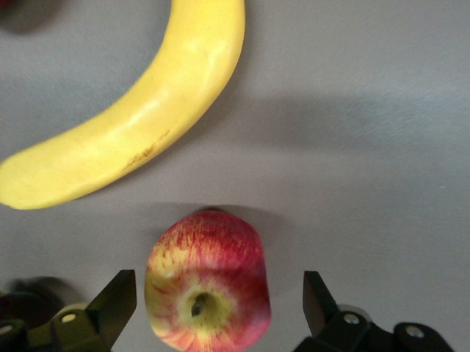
> If someone at the camera is told to take the leftmost of the two, which do they pick, the apple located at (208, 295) or the banana?
The banana
> Splitting the photo down the middle, which half would be safe to throw away if the banana is needed, right or left?
Right
> Were the photo printed and hung upside down on a wall, which of the banana or the apple would be seen nearer the floor?
The banana
